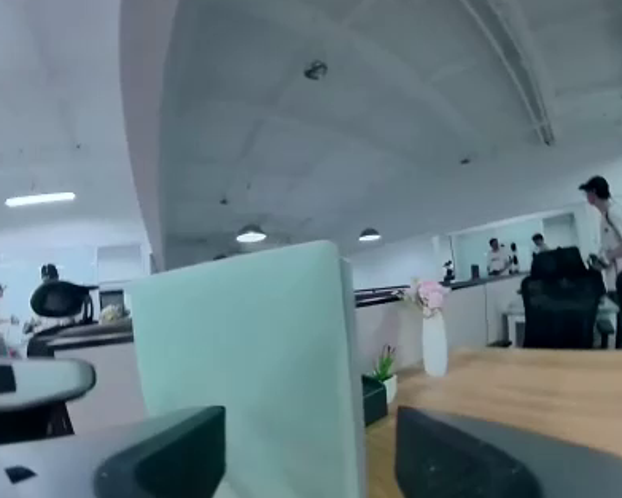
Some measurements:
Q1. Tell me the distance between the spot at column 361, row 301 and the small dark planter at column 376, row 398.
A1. 0.292 m

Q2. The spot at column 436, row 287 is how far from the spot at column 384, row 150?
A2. 4.361 m

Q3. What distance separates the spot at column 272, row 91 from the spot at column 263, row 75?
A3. 0.280 m

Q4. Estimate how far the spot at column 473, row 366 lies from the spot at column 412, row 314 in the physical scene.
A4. 0.265 m

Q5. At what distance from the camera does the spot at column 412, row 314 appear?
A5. 0.773 m

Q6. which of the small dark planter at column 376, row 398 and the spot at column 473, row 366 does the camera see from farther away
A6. the spot at column 473, row 366

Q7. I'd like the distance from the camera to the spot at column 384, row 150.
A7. 4.367 m

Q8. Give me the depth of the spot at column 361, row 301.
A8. 0.672 m

